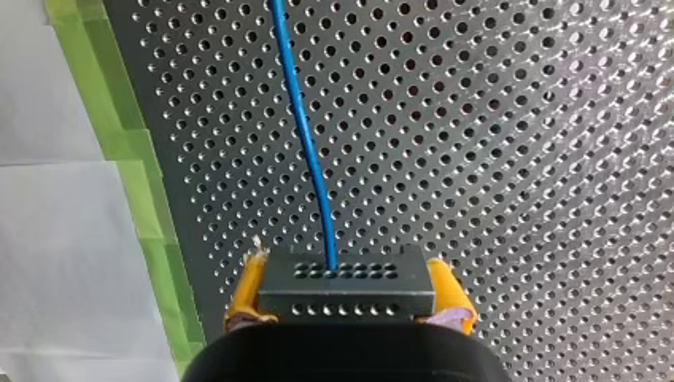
How far is the spot at pixel 105,124 to the table @ 515,120? (Unit: metres)
=> That's roughly 0.351 m.
What's the z-distance of the spot at pixel 105,124 from the camera? (Unit: metres)
=> It's roughly 0.428 m from the lens.
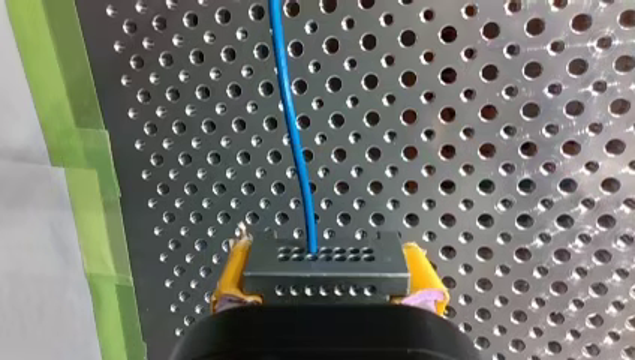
How far is the perforated table @ 485,150 to the connector @ 325,263? (Unit: metres)
=> That's roughly 0.165 m.
What's the z-distance of the spot at pixel 493,252 from the camera? (Unit: metres)
=> It's roughly 0.259 m from the lens.
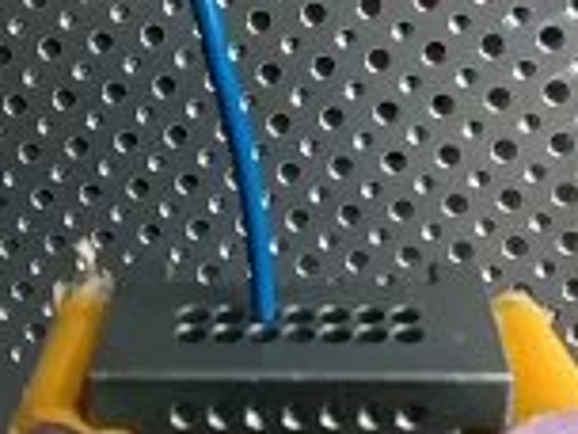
How far is the spot at pixel 340,165 to the spot at pixel 199,66? (Unit: metres)
=> That's roughly 0.065 m.
What's the z-distance of the spot at pixel 199,66 from the camera? (Unit: metres)
=> It's roughly 0.416 m from the lens.
